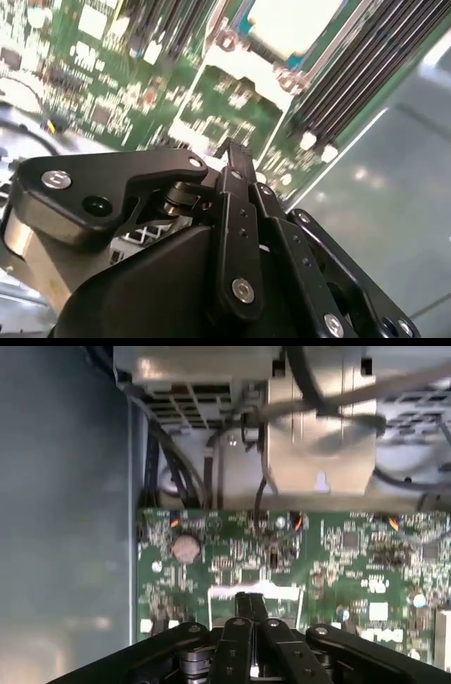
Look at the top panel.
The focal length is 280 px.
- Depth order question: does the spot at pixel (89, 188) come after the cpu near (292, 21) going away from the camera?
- no
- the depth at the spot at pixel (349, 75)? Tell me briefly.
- From the viewpoint of this photo, the spot at pixel (349, 75) is 18 cm away.
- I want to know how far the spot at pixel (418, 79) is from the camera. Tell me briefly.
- The range from the camera to the spot at pixel (418, 79) is 18 cm.
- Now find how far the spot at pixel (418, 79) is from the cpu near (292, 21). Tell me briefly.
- The straight-line distance between the cpu near (292, 21) and the spot at pixel (418, 79) is 9 cm.
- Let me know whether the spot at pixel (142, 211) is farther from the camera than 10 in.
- no
